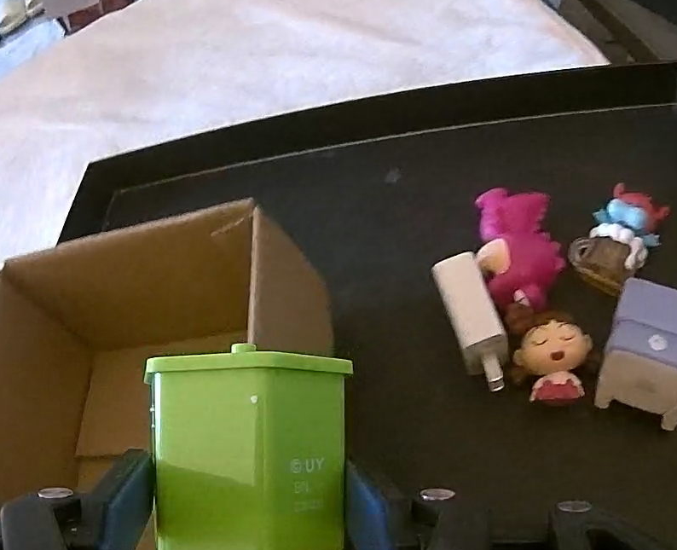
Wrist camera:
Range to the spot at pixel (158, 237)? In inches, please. 10.1 in
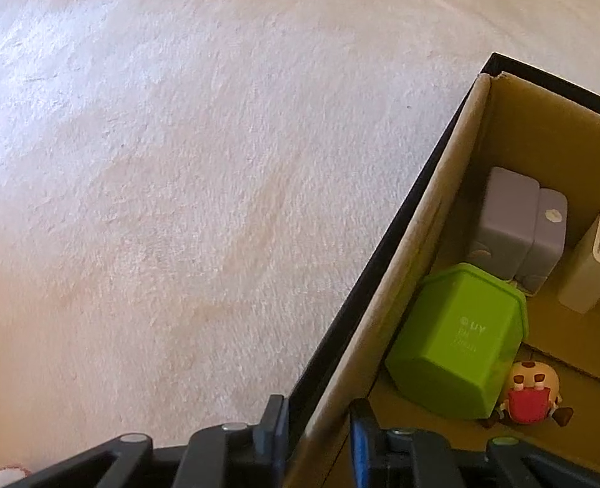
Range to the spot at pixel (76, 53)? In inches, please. 14.8 in
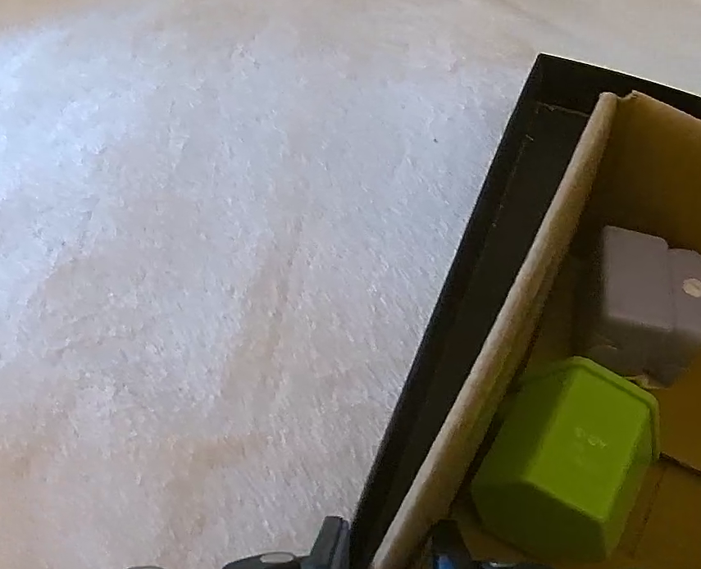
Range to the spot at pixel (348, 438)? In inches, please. 8.4 in
